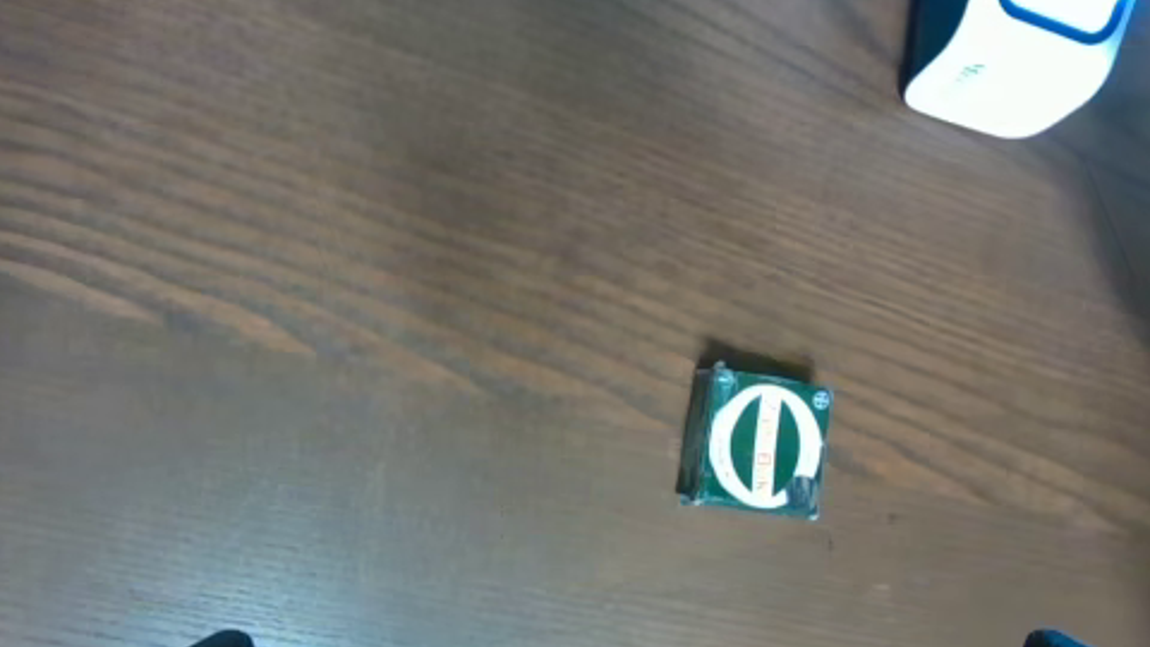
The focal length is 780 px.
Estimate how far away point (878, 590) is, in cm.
39.9
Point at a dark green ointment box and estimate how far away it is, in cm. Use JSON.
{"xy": [758, 415], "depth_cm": 36.0}
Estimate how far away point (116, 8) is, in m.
0.316
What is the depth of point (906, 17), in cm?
42.2
